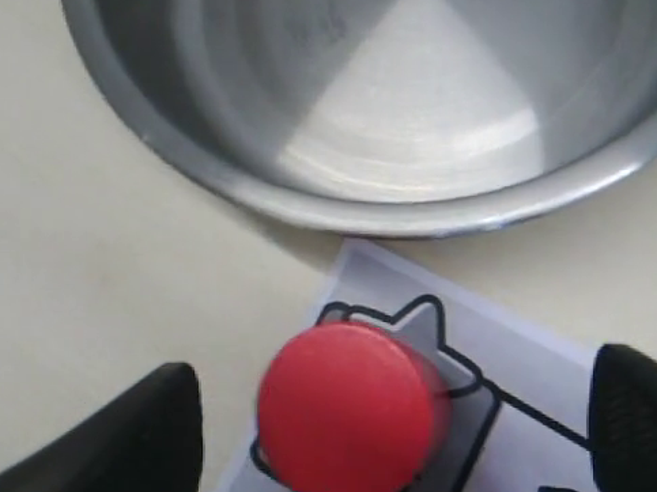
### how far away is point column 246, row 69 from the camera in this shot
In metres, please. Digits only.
0.202

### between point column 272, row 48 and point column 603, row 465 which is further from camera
point column 272, row 48

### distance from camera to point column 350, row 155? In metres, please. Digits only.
0.191

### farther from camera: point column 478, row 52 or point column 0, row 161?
point column 0, row 161

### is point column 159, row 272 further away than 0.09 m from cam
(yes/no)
yes

